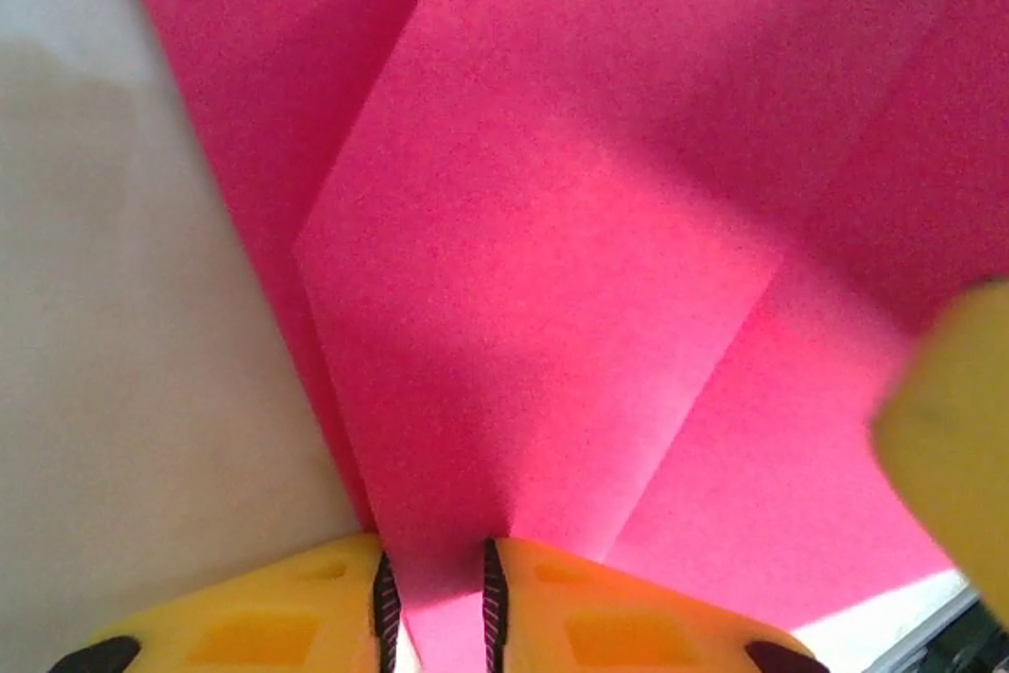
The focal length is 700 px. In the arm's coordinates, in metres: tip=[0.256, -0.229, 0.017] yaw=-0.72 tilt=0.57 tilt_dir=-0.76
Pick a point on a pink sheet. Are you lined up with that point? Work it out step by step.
Pink sheet: at (631, 217)
Going straight down, the gripper lands at: (443, 568)
Offset right in the picture ≈ 0.024 m
Offset up in the picture ≈ 0.047 m
Picture right, in the arm's axes = (cos(yaw), sin(yaw)) = (cos(-0.72), sin(-0.72)) = (0.752, -0.659)
Picture up, in the arm's axes = (-sin(yaw), cos(yaw)) = (0.659, 0.752)
Move = offset right · picture right + offset up · picture up = 0.024 · (0.752, -0.659) + 0.047 · (0.659, 0.752) = (0.049, 0.020) m
Target = tip + move = (0.256, -0.229) + (0.049, 0.020) = (0.305, -0.209) m
Distance to move = √(0.049² + 0.020²) = 0.053 m
Lined up (within 0.02 m)? 0.053 ≥ 0.02, so no
